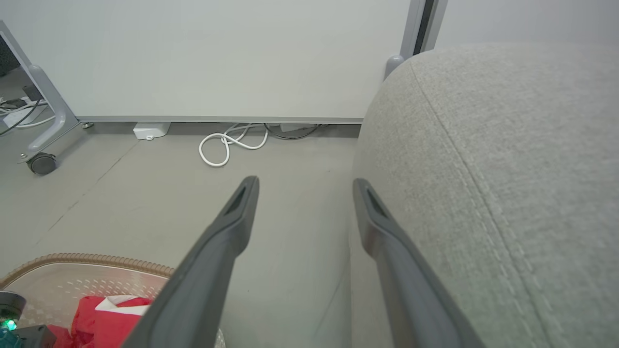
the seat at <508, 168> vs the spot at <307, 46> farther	The spot at <307, 46>
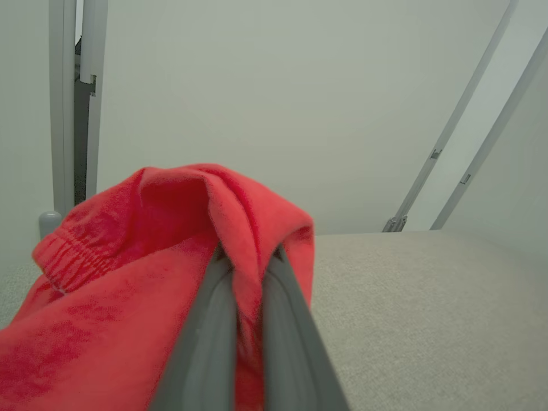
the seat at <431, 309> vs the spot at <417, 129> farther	The spot at <417, 129>
